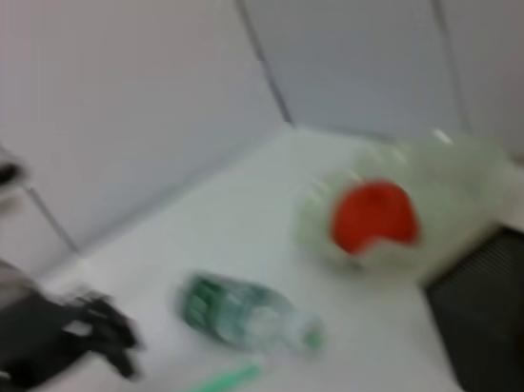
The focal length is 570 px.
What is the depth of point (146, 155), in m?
0.898
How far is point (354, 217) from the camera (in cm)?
55.0
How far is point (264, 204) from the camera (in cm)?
76.4
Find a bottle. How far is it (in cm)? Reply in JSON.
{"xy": [251, 316], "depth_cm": 50.2}
